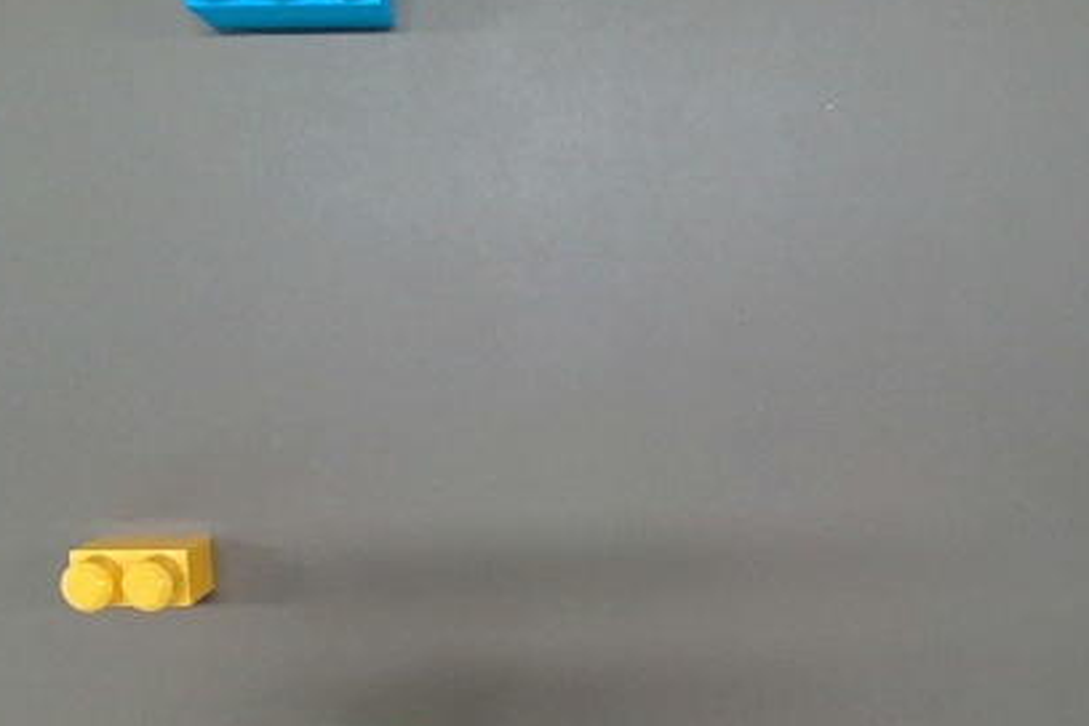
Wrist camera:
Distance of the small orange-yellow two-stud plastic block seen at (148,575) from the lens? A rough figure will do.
Depth: 53 cm.
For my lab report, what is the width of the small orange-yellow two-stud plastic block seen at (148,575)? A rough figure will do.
Somewhere near 4 cm.
